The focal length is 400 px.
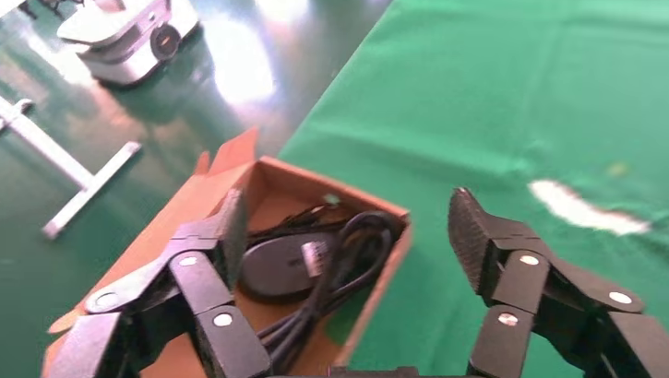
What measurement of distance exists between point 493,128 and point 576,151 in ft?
0.275

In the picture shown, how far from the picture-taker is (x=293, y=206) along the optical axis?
17.21 inches

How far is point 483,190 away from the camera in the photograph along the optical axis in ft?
1.327

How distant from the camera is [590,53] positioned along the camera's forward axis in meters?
0.481

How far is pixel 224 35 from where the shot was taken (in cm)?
202.0

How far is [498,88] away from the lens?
47.8 cm

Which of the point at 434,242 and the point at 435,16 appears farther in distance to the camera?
the point at 435,16

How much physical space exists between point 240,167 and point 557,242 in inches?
12.57

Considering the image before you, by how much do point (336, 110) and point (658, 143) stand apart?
338mm

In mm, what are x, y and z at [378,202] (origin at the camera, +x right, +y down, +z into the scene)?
(40, 12, 370)

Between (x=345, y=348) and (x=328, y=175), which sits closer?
(x=345, y=348)

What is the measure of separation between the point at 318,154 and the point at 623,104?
1.091 ft

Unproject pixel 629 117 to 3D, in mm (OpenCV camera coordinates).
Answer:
(306, -74, 420)

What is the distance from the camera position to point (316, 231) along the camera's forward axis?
1.328ft

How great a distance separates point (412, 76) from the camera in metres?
0.517

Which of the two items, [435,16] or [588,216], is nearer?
[588,216]

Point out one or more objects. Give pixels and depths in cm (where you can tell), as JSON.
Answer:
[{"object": "cord", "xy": [339, 271]}, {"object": "mouse", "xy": [280, 263], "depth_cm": 39.1}]

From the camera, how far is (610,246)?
351mm
